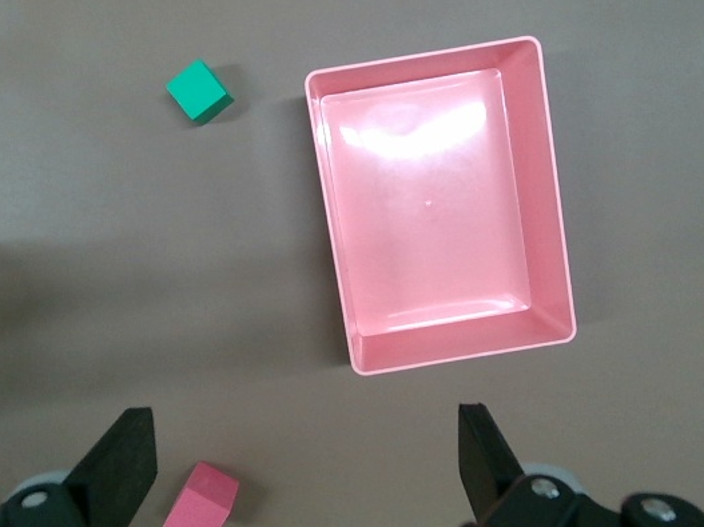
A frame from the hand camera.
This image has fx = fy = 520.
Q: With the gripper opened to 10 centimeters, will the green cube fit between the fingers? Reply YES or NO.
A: YES
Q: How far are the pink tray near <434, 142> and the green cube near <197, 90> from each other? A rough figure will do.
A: 28 centimeters
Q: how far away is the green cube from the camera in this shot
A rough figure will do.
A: 57 centimeters
